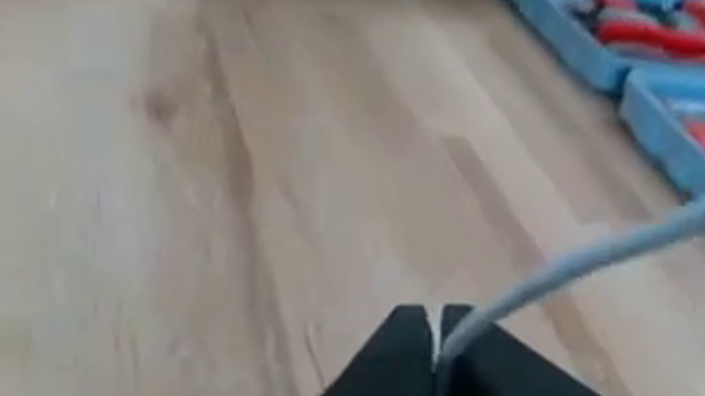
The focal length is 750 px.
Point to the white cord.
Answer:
(483, 320)

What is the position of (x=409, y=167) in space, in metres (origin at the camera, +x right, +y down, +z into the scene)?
(0.023, -0.012, 0.306)

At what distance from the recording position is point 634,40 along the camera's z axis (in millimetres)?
438

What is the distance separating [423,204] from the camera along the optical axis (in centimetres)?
29.0

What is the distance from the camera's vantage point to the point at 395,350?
85 millimetres

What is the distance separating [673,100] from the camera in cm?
38.3

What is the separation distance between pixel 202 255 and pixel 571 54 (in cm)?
26.3

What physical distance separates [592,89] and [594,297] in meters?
0.172

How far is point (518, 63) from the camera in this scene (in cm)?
41.1

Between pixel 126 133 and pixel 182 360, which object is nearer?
pixel 182 360

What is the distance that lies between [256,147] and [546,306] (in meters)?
0.124

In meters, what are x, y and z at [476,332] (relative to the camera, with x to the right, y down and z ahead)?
(0.015, 0.017, 0.092)

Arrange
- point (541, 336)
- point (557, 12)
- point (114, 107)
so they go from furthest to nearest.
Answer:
point (557, 12) > point (114, 107) > point (541, 336)

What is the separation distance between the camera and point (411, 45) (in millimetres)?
395

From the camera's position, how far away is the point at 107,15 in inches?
13.25

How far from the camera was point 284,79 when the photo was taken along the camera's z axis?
0.335m

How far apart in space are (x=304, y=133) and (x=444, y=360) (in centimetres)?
22.6

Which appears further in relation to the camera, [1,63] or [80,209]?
[1,63]
